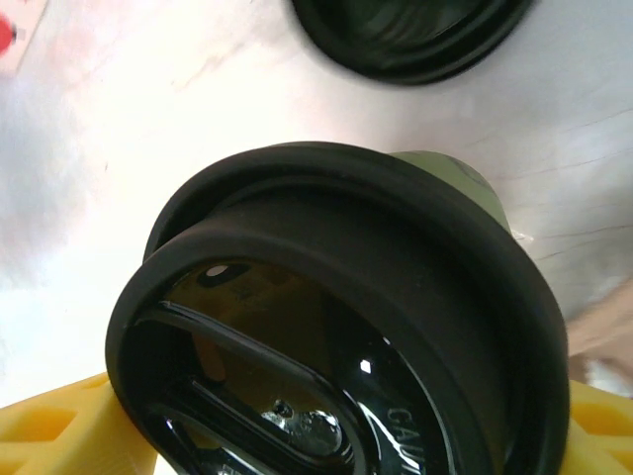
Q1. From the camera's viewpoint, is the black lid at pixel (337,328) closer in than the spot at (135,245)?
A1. yes

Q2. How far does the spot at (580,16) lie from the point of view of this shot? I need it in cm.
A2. I'd say 14cm.

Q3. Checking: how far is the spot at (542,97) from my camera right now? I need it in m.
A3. Estimated at 0.15m.

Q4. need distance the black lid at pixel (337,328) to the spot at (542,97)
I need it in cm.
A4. Close to 14cm.

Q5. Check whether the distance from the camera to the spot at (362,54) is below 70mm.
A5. no

